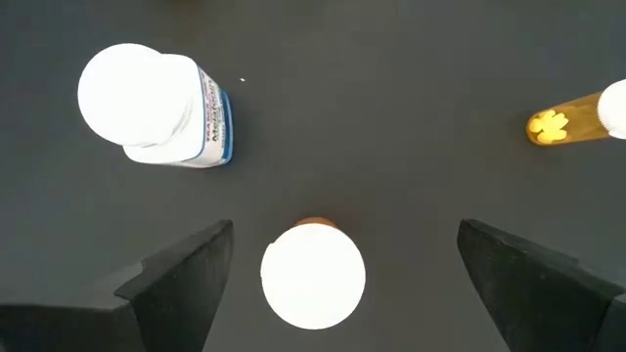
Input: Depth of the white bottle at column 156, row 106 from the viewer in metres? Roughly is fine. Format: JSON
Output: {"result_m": 0.12}
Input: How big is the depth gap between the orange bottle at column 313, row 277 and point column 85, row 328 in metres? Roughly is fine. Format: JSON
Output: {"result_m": 0.09}
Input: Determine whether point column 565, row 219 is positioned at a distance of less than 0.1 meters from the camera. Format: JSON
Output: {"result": false}
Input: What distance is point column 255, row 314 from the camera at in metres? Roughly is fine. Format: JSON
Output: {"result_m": 0.20}
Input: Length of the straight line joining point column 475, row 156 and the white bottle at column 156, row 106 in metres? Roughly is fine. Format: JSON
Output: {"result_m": 0.18}
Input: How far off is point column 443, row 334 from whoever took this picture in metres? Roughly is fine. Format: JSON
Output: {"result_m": 0.20}
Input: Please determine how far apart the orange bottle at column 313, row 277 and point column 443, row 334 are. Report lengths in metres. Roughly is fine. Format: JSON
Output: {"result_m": 0.12}
